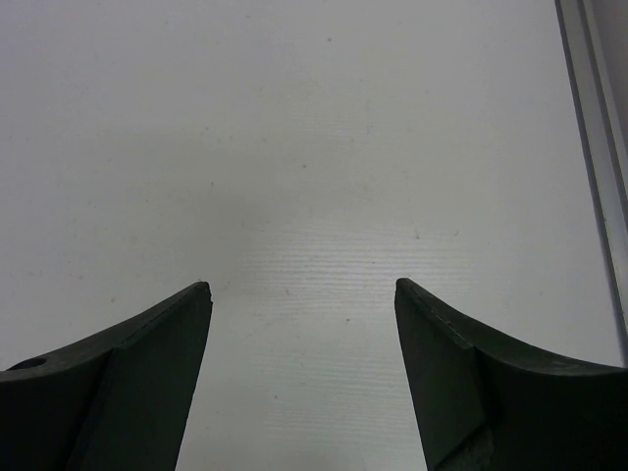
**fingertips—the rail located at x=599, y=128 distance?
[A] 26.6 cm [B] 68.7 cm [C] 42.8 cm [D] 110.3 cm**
[C]

